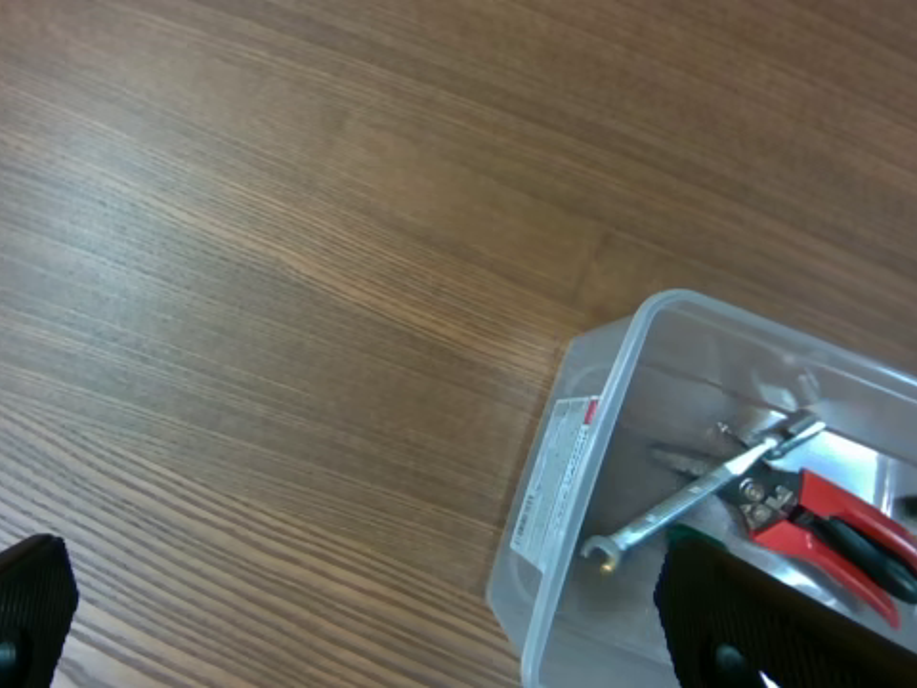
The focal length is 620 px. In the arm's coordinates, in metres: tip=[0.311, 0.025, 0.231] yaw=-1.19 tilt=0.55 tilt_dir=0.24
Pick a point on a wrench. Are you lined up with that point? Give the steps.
Wrench: pixel (801, 427)
Spot straight below the gripper: (330, 448)
Gap right in the image ≈ 0.279 m
Gap up in the image ≈ 0.013 m
Image right, in the arm's axes = (cos(yaw), sin(yaw)) = (cos(-1.19), sin(-1.19)) = (0.372, -0.928)
Image up, in the arm's axes = (-sin(yaw), cos(yaw)) = (0.928, 0.372)
Move = gap right × image right + gap up × image up = 0.279 × (0.372, -0.928) + 0.013 × (0.928, 0.372) = (0.116, -0.254) m
New position = tip + move = (0.311, 0.025) + (0.116, -0.254) = (0.427, -0.229) m
Length of the move = √(0.116² + (-0.254)²) = 0.279 m
Lined up (within 0.02 m)? 0.279 ≥ 0.02, so no
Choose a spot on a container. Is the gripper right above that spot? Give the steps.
Container: pixel (686, 365)
Spot straight below the gripper: (330, 448)
Gap right in the image ≈ 0.206 m
Gap up in the image ≈ 0.048 m
Image right, in the arm's axes = (cos(yaw), sin(yaw)) = (cos(-1.19), sin(-1.19)) = (0.372, -0.928)
Image up, in the arm's axes = (-sin(yaw), cos(yaw)) = (0.928, 0.372)
Move = gap right × image right + gap up × image up = 0.206 × (0.372, -0.928) + 0.048 × (0.928, 0.372) = (0.121, -0.173) m
New position = tip + move = (0.311, 0.025) + (0.121, -0.173) = (0.432, -0.148) m
Length of the move = √(0.121² + (-0.173)²) = 0.211 m
Lined up (within 0.02 m)? 0.211 ≥ 0.02, so no
